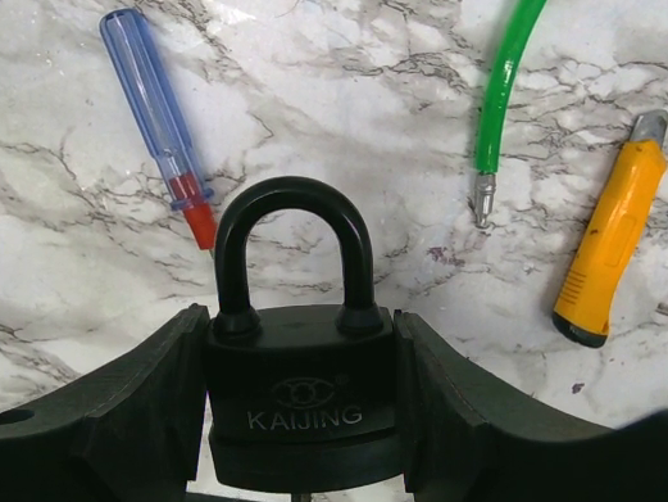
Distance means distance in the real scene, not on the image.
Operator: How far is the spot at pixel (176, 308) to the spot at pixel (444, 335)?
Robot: 16.8 cm
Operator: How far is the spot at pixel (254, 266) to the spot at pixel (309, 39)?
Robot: 12.7 cm
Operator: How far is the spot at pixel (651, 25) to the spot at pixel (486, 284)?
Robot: 16.8 cm
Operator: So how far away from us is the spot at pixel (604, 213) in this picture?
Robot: 29.4 cm
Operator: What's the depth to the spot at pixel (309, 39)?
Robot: 25.6 cm
